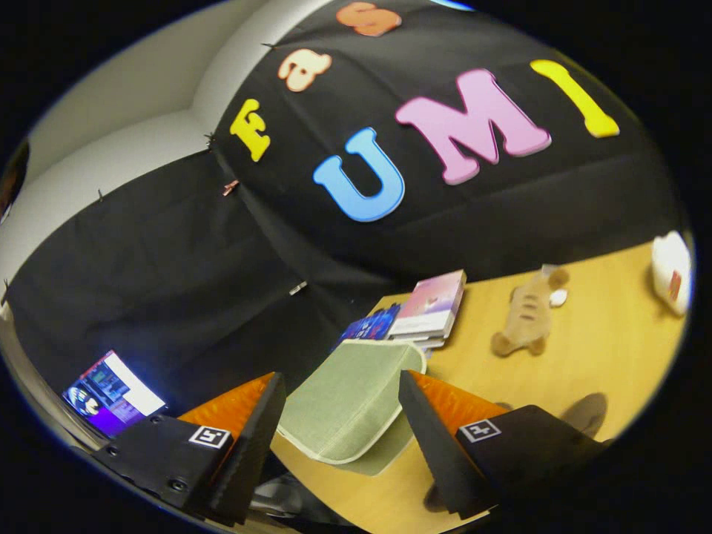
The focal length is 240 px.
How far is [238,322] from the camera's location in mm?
985

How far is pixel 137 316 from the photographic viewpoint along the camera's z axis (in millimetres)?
737

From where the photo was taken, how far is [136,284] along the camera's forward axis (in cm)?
77.9

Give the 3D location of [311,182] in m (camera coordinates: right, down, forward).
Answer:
(-0.174, -0.392, 0.919)

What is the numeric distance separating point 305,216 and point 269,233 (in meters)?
0.267

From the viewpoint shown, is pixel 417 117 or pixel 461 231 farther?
pixel 461 231

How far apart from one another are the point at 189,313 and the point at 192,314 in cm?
1.5

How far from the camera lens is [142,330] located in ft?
2.397

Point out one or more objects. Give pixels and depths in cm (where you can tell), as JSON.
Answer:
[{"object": "lit screen", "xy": [114, 393]}, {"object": "tan plush toy", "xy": [528, 316], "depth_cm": 37.5}, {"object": "wooden table", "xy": [603, 364]}, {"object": "pale green fabric storage box", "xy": [346, 405]}]

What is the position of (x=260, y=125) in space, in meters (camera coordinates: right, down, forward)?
(-0.414, -0.739, 0.857)

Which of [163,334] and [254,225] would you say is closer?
[163,334]

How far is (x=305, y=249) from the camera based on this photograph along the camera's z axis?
1180 millimetres

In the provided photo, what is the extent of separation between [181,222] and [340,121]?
0.943m

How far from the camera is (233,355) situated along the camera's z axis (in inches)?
35.96

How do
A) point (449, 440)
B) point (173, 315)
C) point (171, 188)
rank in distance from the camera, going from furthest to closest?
point (171, 188), point (173, 315), point (449, 440)

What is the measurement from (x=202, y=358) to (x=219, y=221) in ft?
2.572

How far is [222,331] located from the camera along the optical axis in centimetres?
93.3

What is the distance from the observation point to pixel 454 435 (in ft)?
0.215
